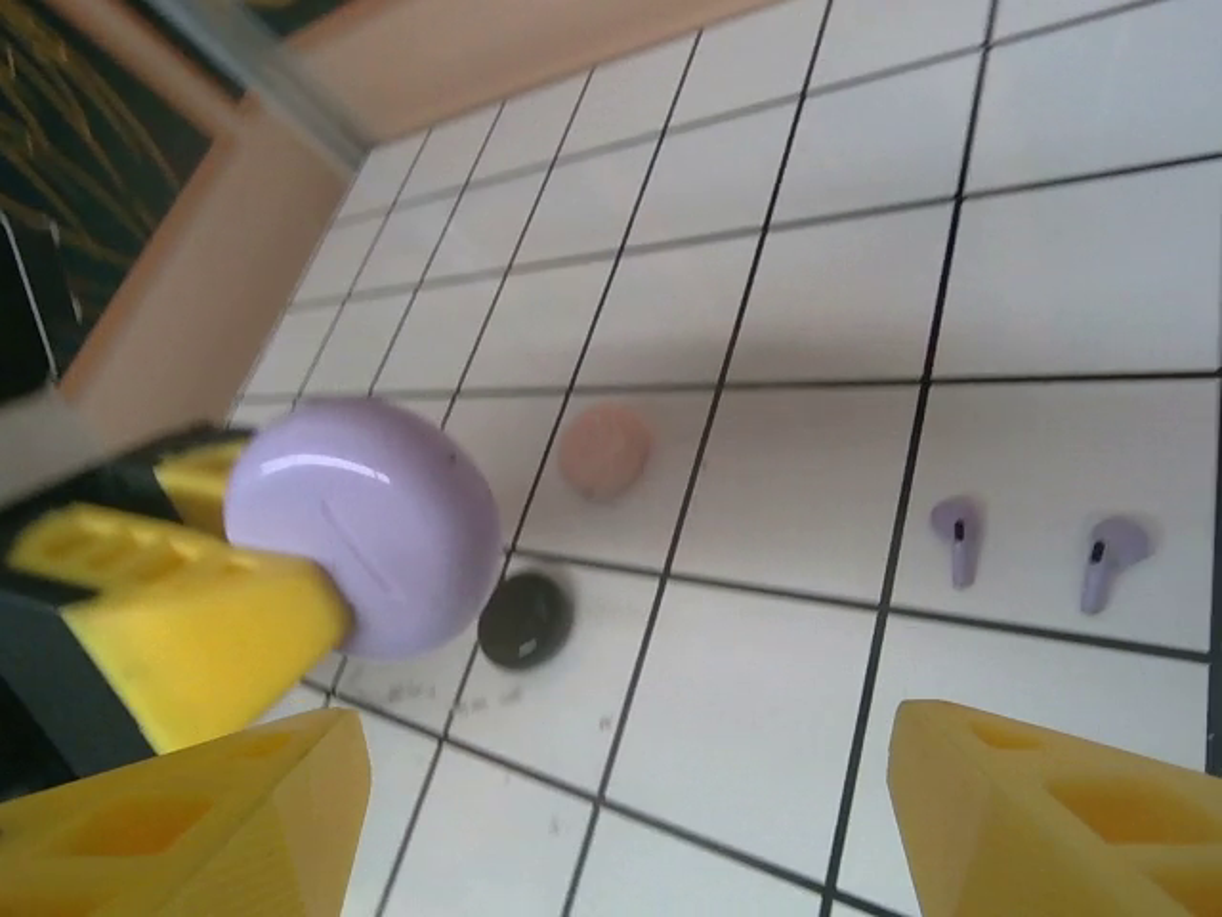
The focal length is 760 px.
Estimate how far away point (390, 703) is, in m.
0.406
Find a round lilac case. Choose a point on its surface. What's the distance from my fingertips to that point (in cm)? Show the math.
Where the fingertips would meet: pixel (627, 744), depth ≈ 9.3 cm
Round lilac case: pixel (350, 486), depth ≈ 12.0 cm
Ahead = object depth - fingertip depth = 12.0 - 9.3 = 2.7 cm
Right of the fingertips ≈ -4.3 cm
Down from the fingertips ≈ -3.1 cm
Straight-line distance = √(ahead² + right² + down²) = √(2.7² + (-4.3)² + (-3.1)²) = 5.9 cm
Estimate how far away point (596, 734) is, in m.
0.329
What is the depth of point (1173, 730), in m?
0.222
